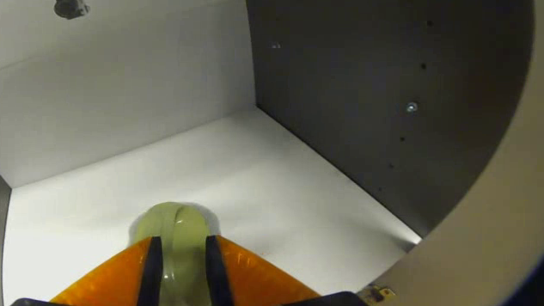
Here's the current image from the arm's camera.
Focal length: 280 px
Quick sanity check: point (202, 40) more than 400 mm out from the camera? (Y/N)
N

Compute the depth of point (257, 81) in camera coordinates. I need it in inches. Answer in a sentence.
The estimated depth of point (257, 81) from the camera is 13.9 in.

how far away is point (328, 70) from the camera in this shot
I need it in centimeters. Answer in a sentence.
Seen from the camera, point (328, 70) lies at a depth of 23.7 cm.

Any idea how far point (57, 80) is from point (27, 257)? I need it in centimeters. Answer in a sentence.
The Euclidean distance from point (57, 80) to point (27, 257) measures 21.7 cm.

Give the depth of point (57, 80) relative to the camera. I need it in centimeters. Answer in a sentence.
Point (57, 80) lies at roughly 20.5 cm from the camera.

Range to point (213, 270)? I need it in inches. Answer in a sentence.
Point (213, 270) lies at roughly 4.6 in from the camera.

